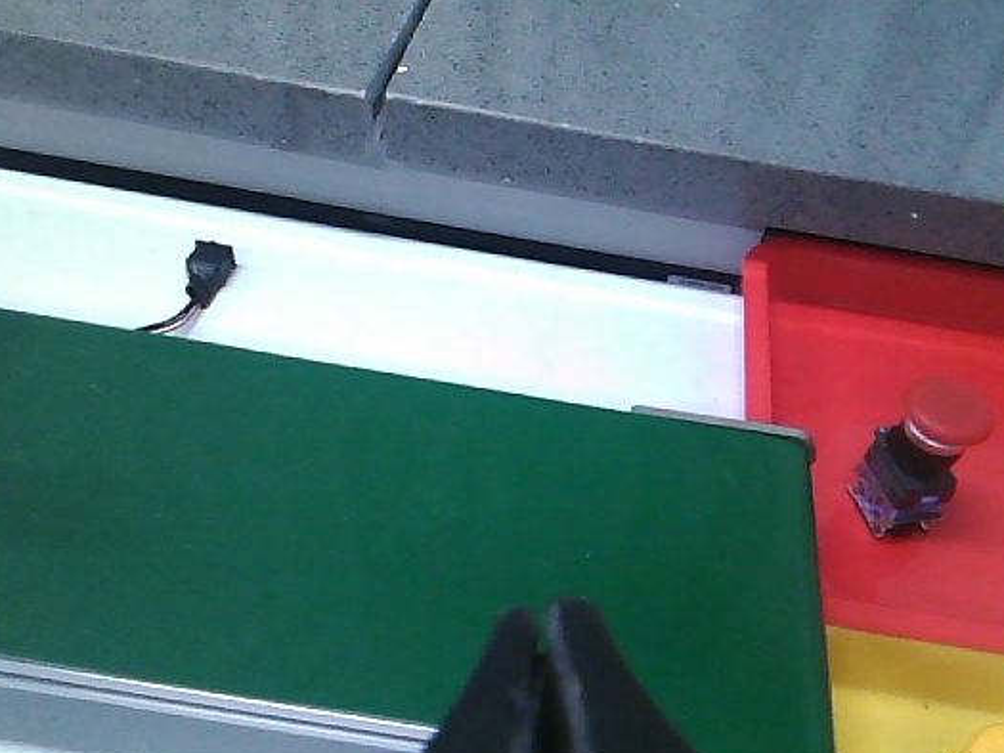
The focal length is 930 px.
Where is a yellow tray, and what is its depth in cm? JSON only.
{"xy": [911, 700], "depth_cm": 38.1}
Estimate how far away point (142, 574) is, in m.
0.32
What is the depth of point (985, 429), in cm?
38.7
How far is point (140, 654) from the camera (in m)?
0.30
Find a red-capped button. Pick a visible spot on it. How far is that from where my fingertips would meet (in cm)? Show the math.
Where the fingertips would meet: pixel (554, 677), depth ~ 11.7 cm
Red-capped button: pixel (949, 409), depth ~ 39.2 cm
Ahead = object depth - fingertip depth = 39.2 - 11.7 = 27.5 cm
Right of the fingertips ~ 16.6 cm
Down from the fingertips ~ -3.7 cm
Distance = sqrt(ahead**2 + right**2 + down**2) = sqrt(27.5**2 + 16.6**2 + (-3.7)**2) = 32.3 cm
